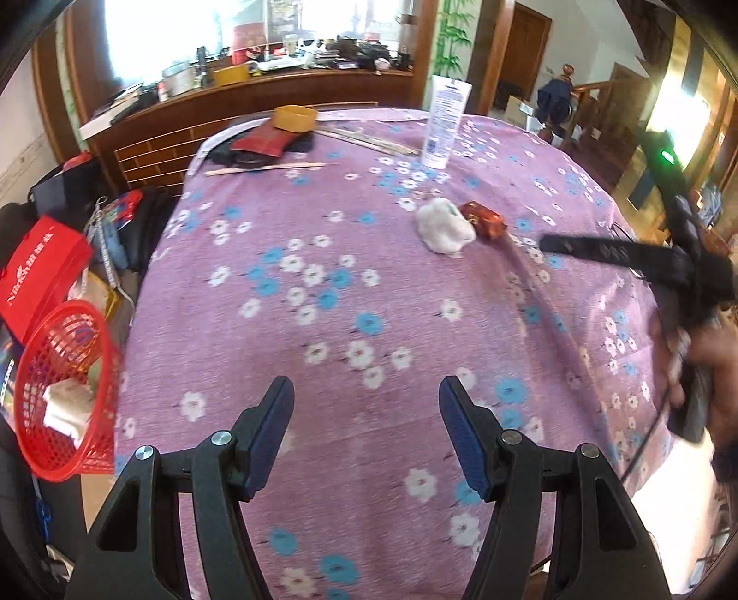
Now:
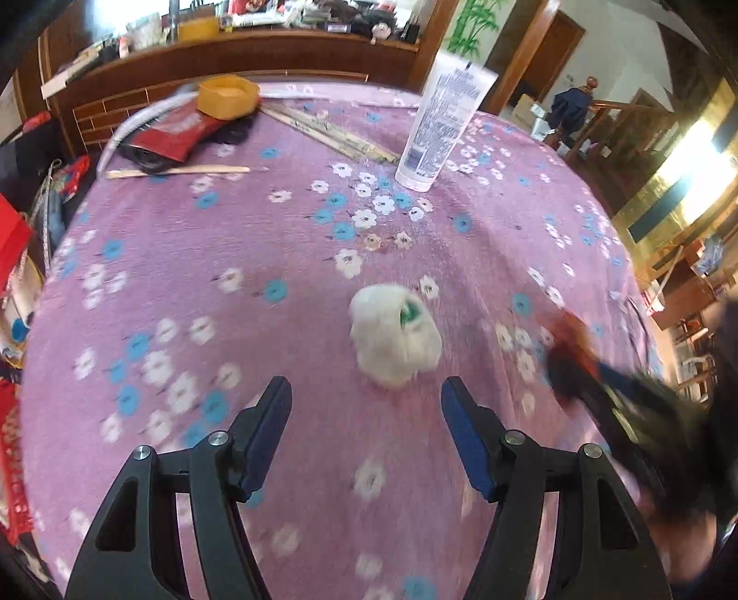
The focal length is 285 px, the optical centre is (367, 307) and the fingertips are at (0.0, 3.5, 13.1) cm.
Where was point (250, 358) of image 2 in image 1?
[360, 251]
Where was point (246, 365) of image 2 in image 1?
[357, 254]
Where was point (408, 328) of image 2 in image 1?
[455, 218]
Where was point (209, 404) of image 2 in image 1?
[336, 277]
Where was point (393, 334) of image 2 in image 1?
[448, 219]
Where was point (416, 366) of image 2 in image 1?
[464, 241]
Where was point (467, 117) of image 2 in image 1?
[458, 114]
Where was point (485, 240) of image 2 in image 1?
[489, 191]
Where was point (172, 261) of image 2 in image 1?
[288, 211]
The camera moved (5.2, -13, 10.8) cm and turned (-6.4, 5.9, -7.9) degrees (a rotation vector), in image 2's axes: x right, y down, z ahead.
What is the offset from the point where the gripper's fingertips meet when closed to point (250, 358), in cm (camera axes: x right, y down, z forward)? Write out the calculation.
Same point in image 1: (360, 251)
Lens distortion: small
Without the rotation = (360, 251) rotated by (6.4, -5.9, 7.9) degrees = (340, 214)
Shift in y = 214 − 358 = -144 px
Pixels from centre = 214 − 307 = -93 px
Depth = (focal length × move down − pixels from centre × move ahead) / shift = (285 × (-13) − (-93) × 10.8) / (-144) = (-3705 − (-1004.4)) / (-144) = -2700.6 / (-144) = 18.8 cm
Right of the camera ≈ -8.3 cm
Down from the camera ≈ 3.7 cm
From the fingertips = (right, down, depth) − fingertips = (-8.3, 3.7, 18.8) − (0.0, 3.5, 13.1) = (-8.3, 0.2, 5.7) cm
Is that point where the fingertips would close? no
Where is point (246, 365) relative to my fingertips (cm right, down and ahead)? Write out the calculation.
Same point in image 1: (357, 254)
Lens distortion: small
Without the rotation = (357, 254) rotated by (6.4, -5.9, 7.9) degrees = (337, 217)
Shift in y = 217 − 365 = -148 px
Pixels from centre = 217 − 307 = -90 px
Depth = (focal length × move down − pixels from centre × move ahead) / shift = (285 × (-13) − (-90) × 10.8) / (-148) = (-3705 − (-972)) / (-148) = -2733 / (-148) = 18.5 cm
Right of the camera ≈ -8.5 cm
Down from the camera ≈ 4.1 cm
From the fingertips = (right, down, depth) − fingertips = (-8.5, 4.1, 18.5) − (0.0, 3.5, 13.1) = (-8.5, 0.6, 5.4) cm
Is that point where the fingertips would close? no
